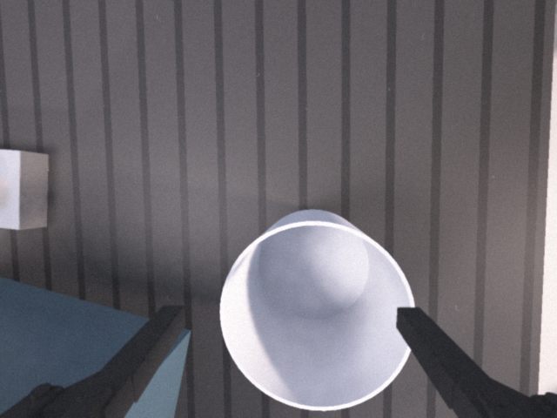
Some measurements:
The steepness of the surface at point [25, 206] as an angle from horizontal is 90 deg.
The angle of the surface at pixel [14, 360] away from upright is 0 deg.
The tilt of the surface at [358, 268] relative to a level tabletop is 0 deg.
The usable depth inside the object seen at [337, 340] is 4.2 inches.
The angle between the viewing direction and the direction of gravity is 7 deg.
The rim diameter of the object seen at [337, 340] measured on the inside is 4.1 inches.
